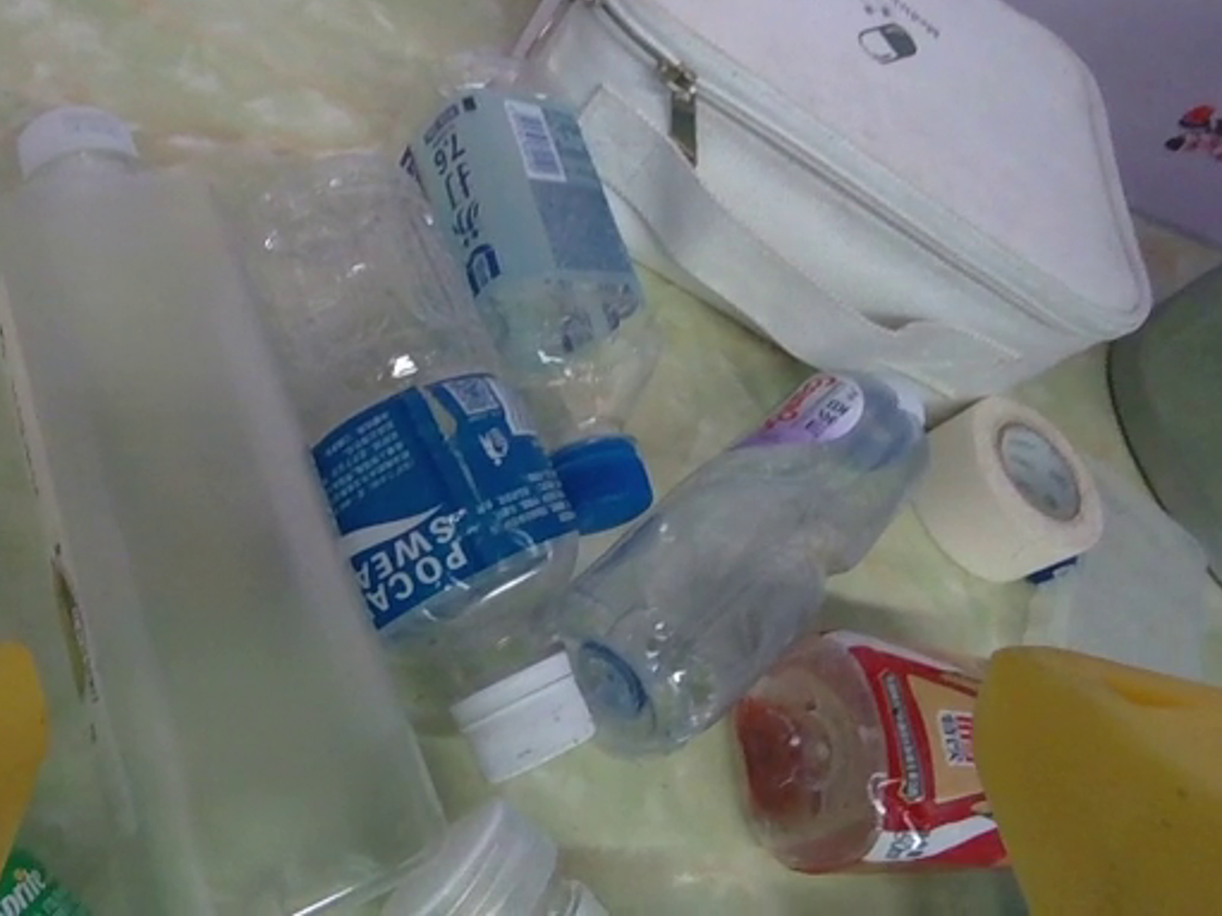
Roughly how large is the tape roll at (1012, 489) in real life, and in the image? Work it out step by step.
Real span: about 6.8 cm
Opposite edges: (956, 413), (1048, 570)
Span in pixels = sqrt((1048 - 956)^2 + (570 - 413)^2) = 182 px
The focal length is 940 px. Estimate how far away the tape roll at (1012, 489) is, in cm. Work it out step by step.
Distance from the camera = focal length * real span / span in pixels = 940 * 6.8 / 182 = 35.1 cm
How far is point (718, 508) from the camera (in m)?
0.265
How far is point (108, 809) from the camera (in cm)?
19.6
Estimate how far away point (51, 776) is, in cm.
20.5
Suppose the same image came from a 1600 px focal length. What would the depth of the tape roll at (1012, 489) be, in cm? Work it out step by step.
Distance from the camera = focal length * real span / span in pixels = 1600 * 6.8 / 182 = 59.8 cm
